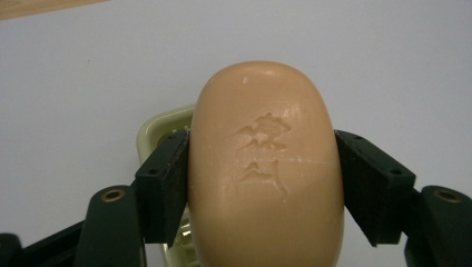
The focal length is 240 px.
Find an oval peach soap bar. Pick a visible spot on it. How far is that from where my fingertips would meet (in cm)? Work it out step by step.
Where the fingertips would meet: pixel (256, 149), depth ≈ 11.4 cm
Oval peach soap bar: pixel (266, 203), depth ≈ 7.1 cm
Ahead = object depth − fingertip depth = 7.1 − 11.4 = -4.3 cm
Right of the fingertips ≈ -0.1 cm
Down from the fingertips ≈ 1.3 cm
Straight-line distance = √(ahead² + right² + down²) = √((-4.3)² + (-0.1)² + 1.3²) = 4.5 cm
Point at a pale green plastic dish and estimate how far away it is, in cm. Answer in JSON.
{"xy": [169, 121], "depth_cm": 16.4}
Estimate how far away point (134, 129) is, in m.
0.194
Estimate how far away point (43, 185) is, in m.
0.170
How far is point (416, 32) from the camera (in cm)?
26.6
